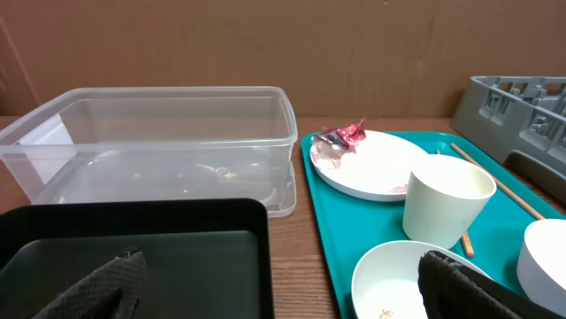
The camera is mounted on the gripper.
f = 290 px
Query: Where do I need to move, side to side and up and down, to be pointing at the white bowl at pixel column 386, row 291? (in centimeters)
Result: right: 9.1, down: 14.4
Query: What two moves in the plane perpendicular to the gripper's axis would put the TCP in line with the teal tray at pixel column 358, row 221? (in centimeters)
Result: right: 9.0, down: 14.6
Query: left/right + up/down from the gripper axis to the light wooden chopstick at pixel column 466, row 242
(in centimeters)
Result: right: 20.0, down: 14.5
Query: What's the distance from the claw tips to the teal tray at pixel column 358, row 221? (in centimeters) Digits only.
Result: 26.9
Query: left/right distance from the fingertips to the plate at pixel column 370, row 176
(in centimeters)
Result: right: 12.7
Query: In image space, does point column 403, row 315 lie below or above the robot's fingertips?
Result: below
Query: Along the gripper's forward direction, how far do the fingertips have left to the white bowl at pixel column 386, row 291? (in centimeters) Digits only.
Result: 10.6
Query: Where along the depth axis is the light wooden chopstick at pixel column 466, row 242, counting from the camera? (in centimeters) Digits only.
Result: 31.1
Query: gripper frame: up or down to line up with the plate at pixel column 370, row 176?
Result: down
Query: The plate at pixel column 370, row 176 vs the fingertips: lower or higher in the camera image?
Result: higher
